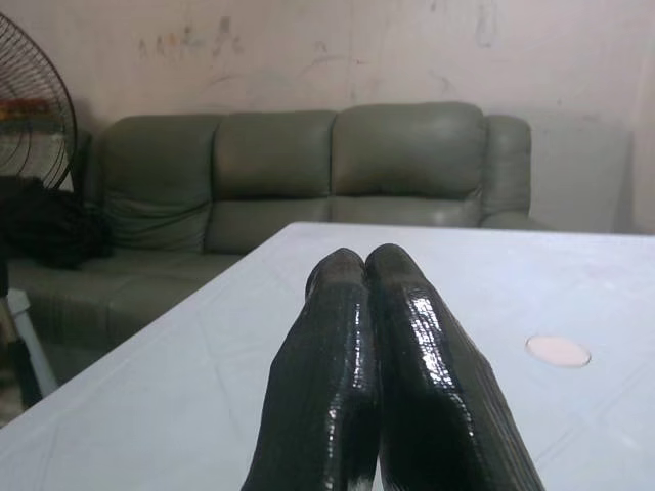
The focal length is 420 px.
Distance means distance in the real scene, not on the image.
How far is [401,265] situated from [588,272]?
1.656 feet

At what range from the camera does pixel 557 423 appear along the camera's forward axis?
10.19 inches

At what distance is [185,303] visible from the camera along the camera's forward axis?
0.45 meters

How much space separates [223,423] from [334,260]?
22.3 cm

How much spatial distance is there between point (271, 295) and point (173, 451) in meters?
0.23

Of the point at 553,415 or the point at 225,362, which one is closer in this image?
the point at 553,415

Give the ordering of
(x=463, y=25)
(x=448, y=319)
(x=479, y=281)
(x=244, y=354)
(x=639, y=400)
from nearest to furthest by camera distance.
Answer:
(x=448, y=319) < (x=639, y=400) < (x=244, y=354) < (x=479, y=281) < (x=463, y=25)

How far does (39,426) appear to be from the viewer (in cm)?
27.4

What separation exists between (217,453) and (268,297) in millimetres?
224

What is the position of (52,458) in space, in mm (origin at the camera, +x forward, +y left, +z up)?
(247, 164, -130)

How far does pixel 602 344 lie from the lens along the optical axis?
13.57 inches

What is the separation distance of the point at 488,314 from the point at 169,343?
0.983 feet

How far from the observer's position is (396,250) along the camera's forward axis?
0.10 metres

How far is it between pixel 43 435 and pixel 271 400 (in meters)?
0.29

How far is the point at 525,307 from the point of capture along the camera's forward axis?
41.2 cm

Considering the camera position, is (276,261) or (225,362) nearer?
(225,362)

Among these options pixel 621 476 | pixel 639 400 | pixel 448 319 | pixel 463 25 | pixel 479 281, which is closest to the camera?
pixel 448 319

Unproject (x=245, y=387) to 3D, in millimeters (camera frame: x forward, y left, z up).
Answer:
(306, 62, -108)

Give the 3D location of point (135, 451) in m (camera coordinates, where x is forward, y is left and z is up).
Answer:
(0.250, 0.117, -0.128)

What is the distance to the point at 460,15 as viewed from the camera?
139.6 cm

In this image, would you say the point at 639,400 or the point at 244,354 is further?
the point at 244,354

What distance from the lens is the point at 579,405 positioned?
0.901 ft

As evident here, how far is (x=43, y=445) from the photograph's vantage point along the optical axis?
25.7cm
